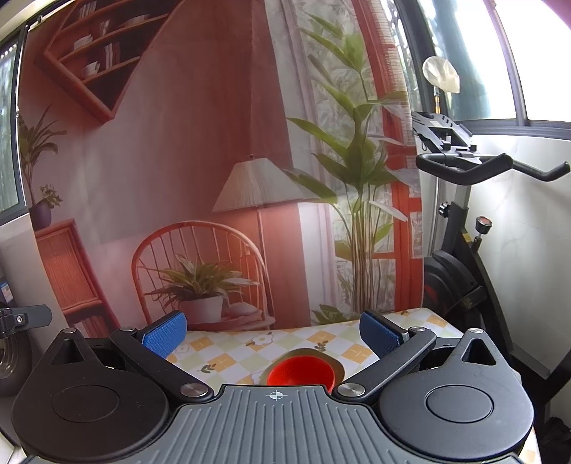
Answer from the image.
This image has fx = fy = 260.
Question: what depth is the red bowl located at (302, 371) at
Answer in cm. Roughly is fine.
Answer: 49 cm.

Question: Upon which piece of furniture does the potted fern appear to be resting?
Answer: The potted fern appears to be resting on the red chair with the rounded, spindled back.

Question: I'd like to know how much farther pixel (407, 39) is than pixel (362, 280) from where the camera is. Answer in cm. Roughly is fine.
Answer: 16 cm.

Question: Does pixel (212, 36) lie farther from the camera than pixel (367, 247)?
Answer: No.

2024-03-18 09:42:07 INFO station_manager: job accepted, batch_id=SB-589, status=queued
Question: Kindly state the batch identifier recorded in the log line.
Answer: The batch identifier recorded in the log line is SB-589.

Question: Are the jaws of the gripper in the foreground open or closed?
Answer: Open, wide apart

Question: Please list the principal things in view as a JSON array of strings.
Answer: ["red bowl", "checked tablecloth", "red chair", "potted plants", "lamp", "exercise bike", "wall shelf", "windows", "gripper"]

